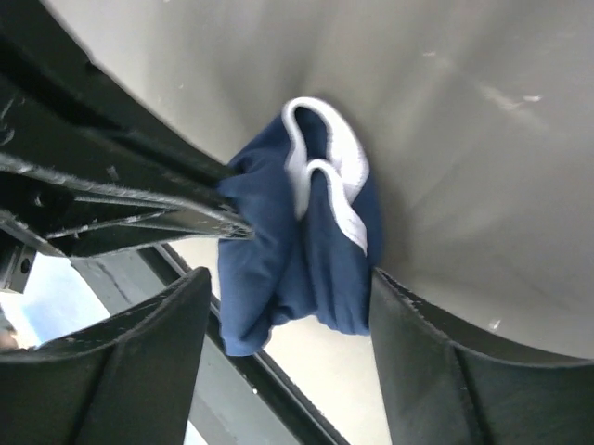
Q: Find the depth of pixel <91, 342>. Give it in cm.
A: 7.3 cm, roughly.
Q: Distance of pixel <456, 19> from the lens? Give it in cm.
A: The depth is 10.6 cm.
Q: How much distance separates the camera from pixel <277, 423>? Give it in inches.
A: It's 9.5 in away.
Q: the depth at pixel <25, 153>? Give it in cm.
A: Depth: 9.0 cm.
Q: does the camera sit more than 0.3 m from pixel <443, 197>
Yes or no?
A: No
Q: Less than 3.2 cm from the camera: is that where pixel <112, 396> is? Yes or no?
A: No
